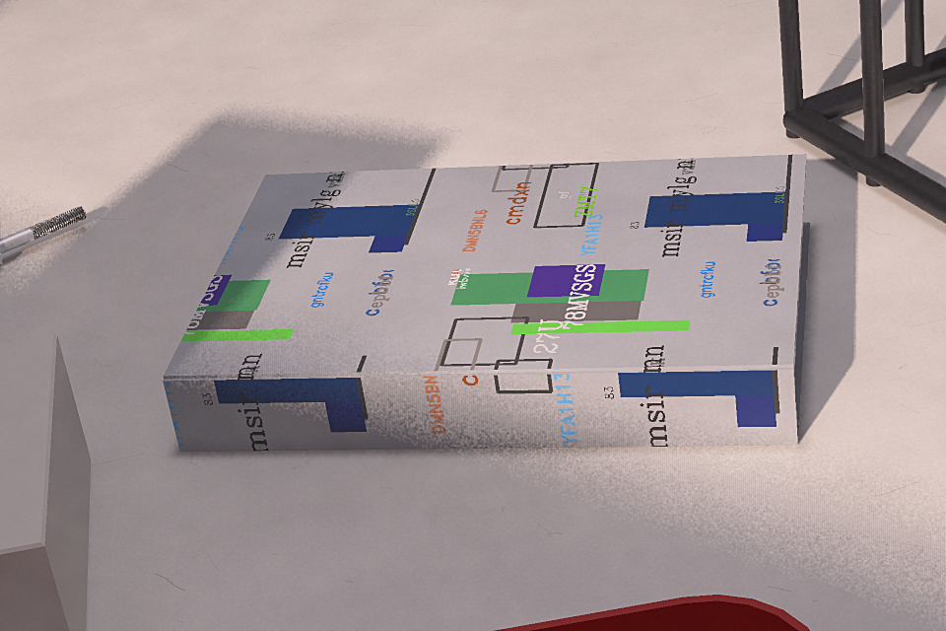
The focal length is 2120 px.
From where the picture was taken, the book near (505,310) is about 59.9 cm away.
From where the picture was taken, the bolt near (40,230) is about 71.9 cm away.
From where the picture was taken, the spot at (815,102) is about 71.8 cm away.
